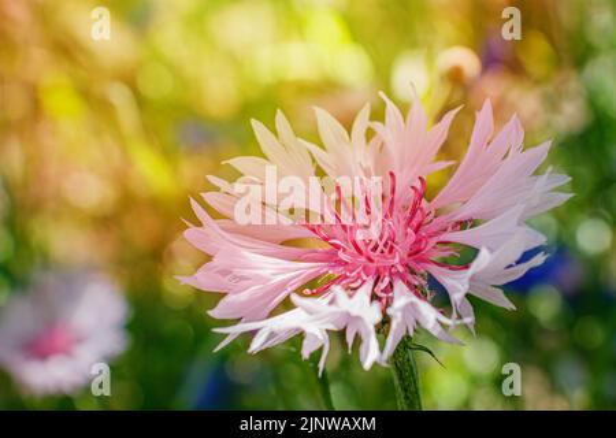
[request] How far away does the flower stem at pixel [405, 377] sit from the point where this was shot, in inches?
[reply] 6.2 inches
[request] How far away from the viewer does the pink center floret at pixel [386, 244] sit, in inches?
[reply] 6.3 inches
